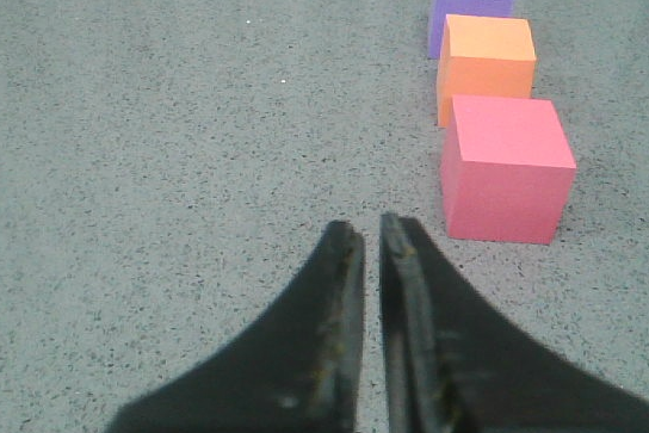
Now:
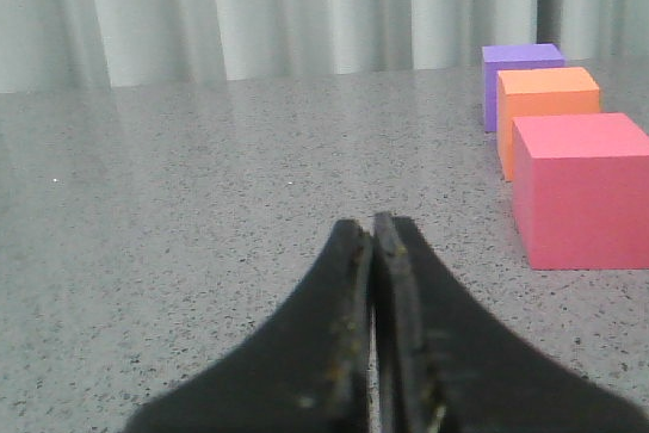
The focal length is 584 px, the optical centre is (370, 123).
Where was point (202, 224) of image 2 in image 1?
[149, 157]
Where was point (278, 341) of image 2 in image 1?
on the gripper
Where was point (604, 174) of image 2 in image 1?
[520, 177]
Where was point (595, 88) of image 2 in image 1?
[533, 57]
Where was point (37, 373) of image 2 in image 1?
[8, 327]
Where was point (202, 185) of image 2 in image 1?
[146, 103]
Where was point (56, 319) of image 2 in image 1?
[17, 265]
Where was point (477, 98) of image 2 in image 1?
[425, 6]
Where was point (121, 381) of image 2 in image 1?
[86, 339]
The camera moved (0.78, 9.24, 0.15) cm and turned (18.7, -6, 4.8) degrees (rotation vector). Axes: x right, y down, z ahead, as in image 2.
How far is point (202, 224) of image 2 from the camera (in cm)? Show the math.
Same point in image 1: (149, 157)
Lens distortion: small
With the camera's turn undone = (149, 157) rotated by (-18.7, 6, -4.8) degrees = (214, 372)
Shift in y = 372 - 224 = 148 px
Pixels from centre = 372 - 123 = 249 px
Depth = (focal length * move down - pixels from centre * move ahead) / shift = (584 * 9.24 - 249 * 0.15) / 148 = (5396.16 - 37.35) / 148 = 5358.81 / 148 = 36.2 cm
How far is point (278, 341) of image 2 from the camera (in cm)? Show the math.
Same point in image 1: it moves with the camera, so can't triangulate
Depth by eye ~ 7.0 cm
